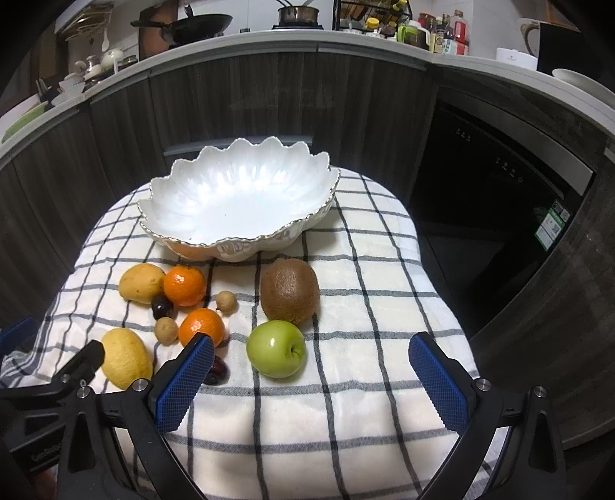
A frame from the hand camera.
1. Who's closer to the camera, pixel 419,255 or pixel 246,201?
pixel 419,255
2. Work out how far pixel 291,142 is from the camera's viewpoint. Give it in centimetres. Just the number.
75.0
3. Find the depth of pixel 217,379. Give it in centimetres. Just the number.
17.5
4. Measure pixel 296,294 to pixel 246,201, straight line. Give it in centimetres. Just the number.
22.1
